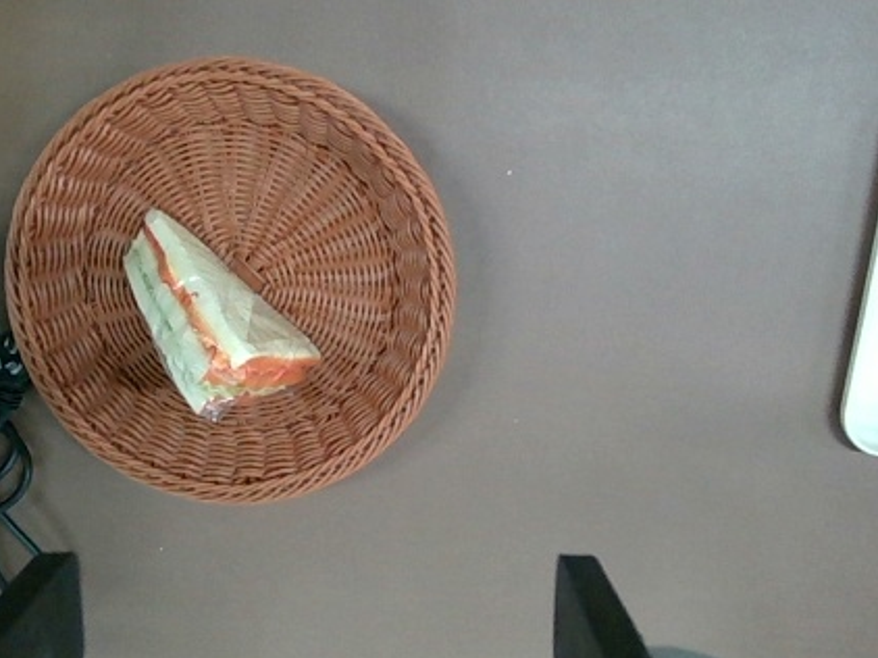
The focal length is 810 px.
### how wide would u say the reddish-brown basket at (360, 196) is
About 29.1 centimeters

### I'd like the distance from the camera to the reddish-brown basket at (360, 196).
About 55.3 centimeters

